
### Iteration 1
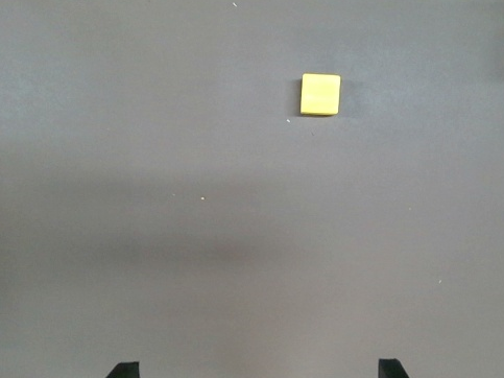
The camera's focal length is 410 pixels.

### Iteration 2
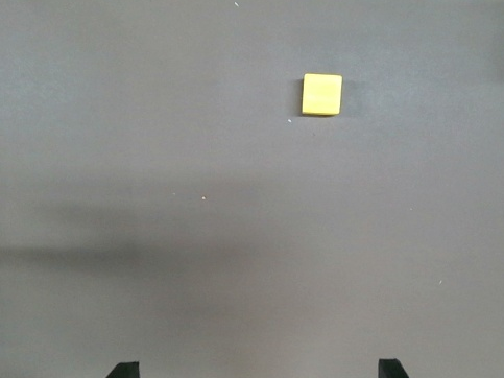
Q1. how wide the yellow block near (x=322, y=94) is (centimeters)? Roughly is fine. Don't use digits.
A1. five centimetres

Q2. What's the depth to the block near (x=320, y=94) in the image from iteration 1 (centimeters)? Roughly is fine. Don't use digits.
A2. fifty-three centimetres

